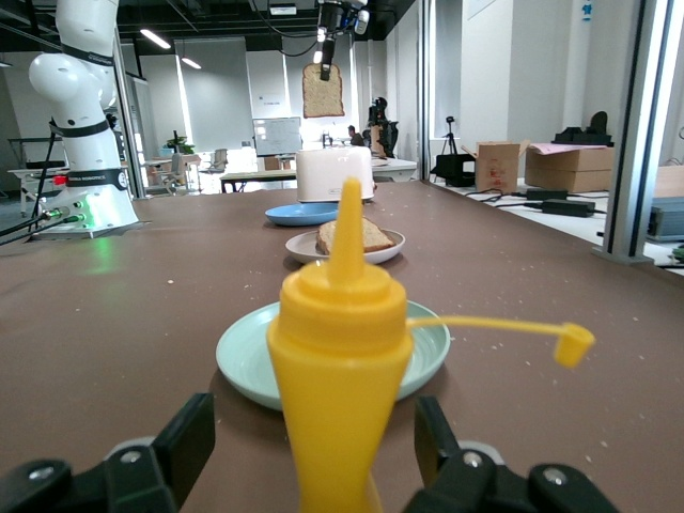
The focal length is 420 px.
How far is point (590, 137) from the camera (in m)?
1.324
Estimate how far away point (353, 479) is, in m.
0.129
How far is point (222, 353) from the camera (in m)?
0.345
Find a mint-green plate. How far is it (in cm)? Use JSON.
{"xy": [241, 358], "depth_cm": 35.6}
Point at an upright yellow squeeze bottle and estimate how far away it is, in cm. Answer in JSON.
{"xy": [339, 352], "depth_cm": 11.1}
